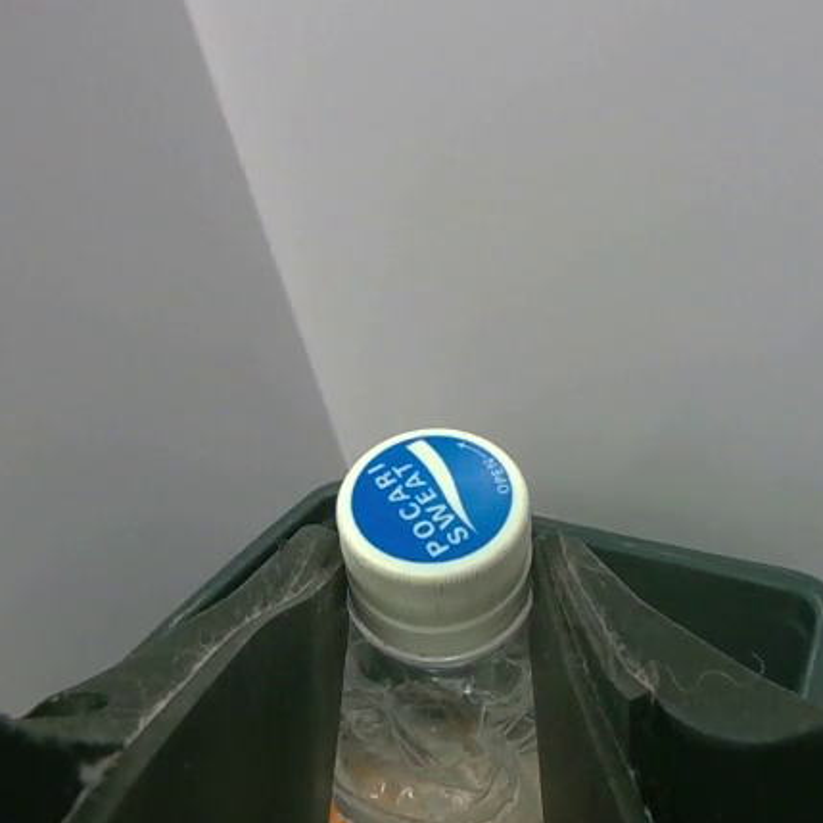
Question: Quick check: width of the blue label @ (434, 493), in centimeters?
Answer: 2.4cm.

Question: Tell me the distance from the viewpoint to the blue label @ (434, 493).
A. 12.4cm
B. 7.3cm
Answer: A

